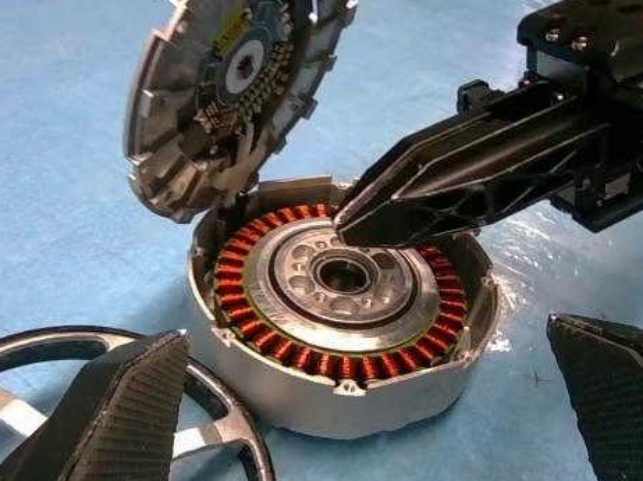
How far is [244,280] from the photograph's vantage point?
6.46 inches

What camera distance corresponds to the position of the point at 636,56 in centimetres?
14.0

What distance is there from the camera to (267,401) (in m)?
0.138

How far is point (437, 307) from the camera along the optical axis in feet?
0.542

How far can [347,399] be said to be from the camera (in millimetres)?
131

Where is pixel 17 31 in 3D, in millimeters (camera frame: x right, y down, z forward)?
(-186, -128, 336)

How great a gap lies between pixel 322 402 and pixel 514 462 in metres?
0.068

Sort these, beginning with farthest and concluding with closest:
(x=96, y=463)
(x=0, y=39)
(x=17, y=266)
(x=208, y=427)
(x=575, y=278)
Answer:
(x=0, y=39), (x=575, y=278), (x=17, y=266), (x=208, y=427), (x=96, y=463)

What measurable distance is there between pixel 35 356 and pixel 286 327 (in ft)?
0.208

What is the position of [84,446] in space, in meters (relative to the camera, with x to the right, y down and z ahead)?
(-0.028, 0.025, 0.064)

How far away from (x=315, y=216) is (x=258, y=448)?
0.291ft

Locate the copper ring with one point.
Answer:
(302, 346)

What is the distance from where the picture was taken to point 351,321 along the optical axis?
0.502ft

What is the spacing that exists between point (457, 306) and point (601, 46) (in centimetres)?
8.0

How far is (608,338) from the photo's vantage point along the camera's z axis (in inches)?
3.23

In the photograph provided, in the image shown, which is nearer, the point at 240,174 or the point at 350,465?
the point at 350,465

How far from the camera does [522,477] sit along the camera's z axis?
6.08 inches

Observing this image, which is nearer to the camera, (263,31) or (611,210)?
(263,31)
